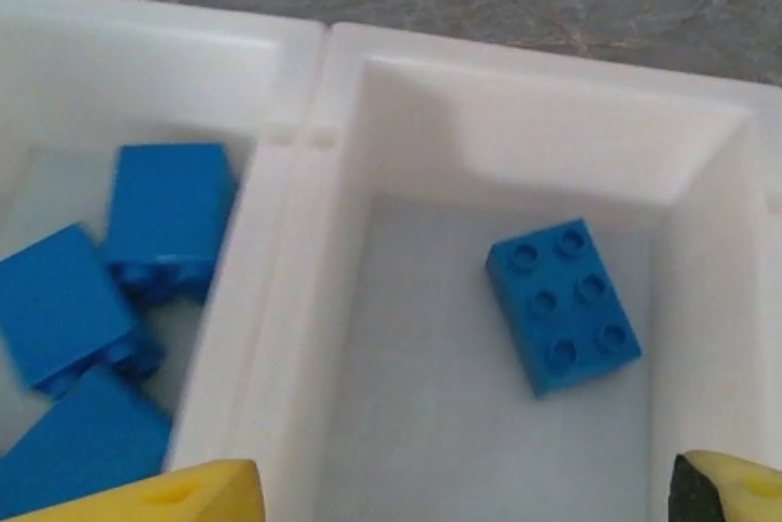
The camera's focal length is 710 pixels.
**Question:** In the camera image, if the gripper moves a little to the right, is it moving toward or away from the solid blue brick at [103, 439]?
**Answer:** away from

**Question:** If this camera image were flipped horizontally twice, which side of the blue lego at [573, 335] would the solid blue brick at [103, 439] be on: left or right?
**Answer:** left

